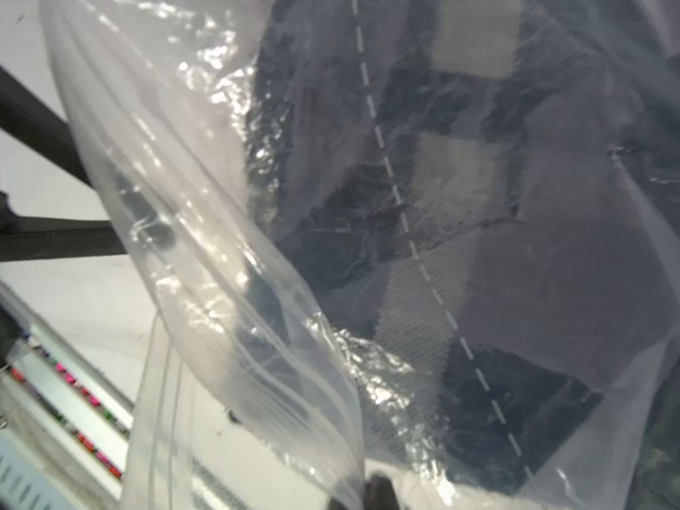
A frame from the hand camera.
(1) If you stretched a string from the surface at x=351, y=490 straight to the surface at x=67, y=305, how long would it be, in cm? Roughly is fine. Use a full sentence.
Solution: The actual distance between the surface at x=351, y=490 and the surface at x=67, y=305 is close to 33 cm.
(2) Check which of the surface at x=67, y=305 and the surface at x=382, y=500 is farther from the camera. Use a full sentence.
Solution: Depth comparison of the surface at x=67, y=305 and the surface at x=382, y=500: the farther is the surface at x=67, y=305.
(3) Estimate the real-world distance between the surface at x=382, y=500 and the surface at x=320, y=498. (Unit: cm) Roughly is fine. Use a full sentence.
Solution: The segment joining the surface at x=382, y=500 and the surface at x=320, y=498 has a length of 24 cm.
(4) Quick one: depth of the surface at x=275, y=486, in cm? Roughly is fine. Use a full sentence.
Solution: The estimated depth of the surface at x=275, y=486 from the camera is 30 cm.
(5) How far off is the surface at x=175, y=358 from whoever took this picture, in cm? Roughly is fine. Use a full sentence.
Solution: The estimated depth of the surface at x=175, y=358 from the camera is 32 cm.
(6) How far back from the lens is the surface at x=351, y=490, in cm? Roughly is fine. Use a full sentence.
Solution: The camera sees the surface at x=351, y=490 at a depth of 9 cm.
(7) Range to the surface at x=320, y=498, in cm? Roughly is fine. Use a full sentence.
Solution: The range from the camera to the surface at x=320, y=498 is 29 cm.
